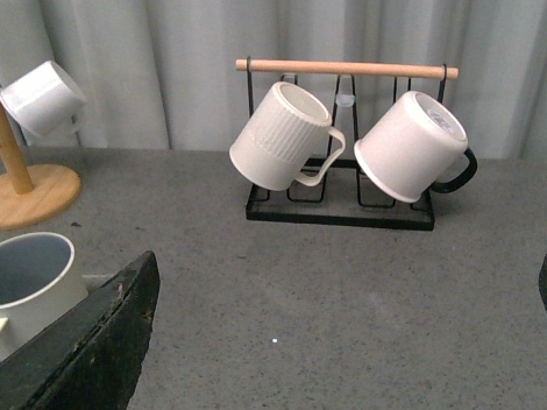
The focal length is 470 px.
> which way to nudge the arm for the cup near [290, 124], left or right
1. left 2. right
1.
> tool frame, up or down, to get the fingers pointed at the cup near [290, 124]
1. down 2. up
1.
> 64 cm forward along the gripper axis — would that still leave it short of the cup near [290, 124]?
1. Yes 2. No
2.
